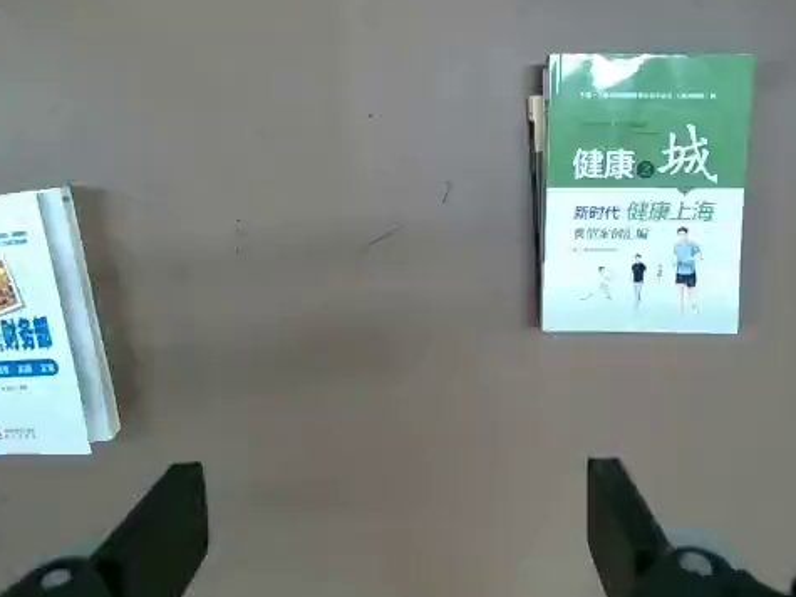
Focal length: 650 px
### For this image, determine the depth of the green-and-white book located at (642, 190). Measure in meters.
0.55

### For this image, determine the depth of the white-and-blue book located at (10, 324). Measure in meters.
0.57

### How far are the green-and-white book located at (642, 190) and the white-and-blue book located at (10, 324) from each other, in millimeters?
566

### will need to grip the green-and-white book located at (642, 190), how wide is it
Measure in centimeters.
18

